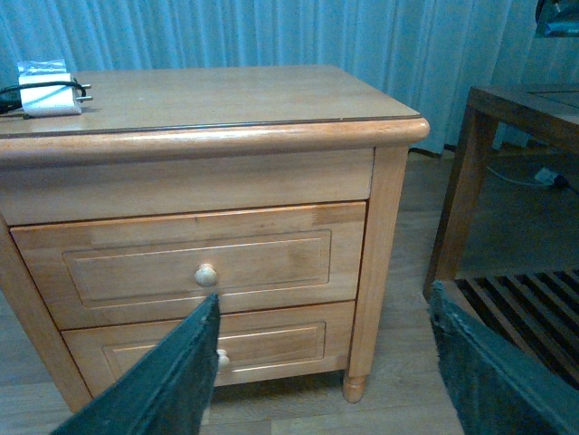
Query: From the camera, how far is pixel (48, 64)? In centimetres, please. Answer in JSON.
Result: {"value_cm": 37.2}
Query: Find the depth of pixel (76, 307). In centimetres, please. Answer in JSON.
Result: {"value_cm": 42.0}
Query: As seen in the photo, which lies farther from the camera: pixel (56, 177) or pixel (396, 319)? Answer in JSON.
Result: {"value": "pixel (396, 319)"}
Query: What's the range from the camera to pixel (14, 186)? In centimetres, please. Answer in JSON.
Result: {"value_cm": 33.5}
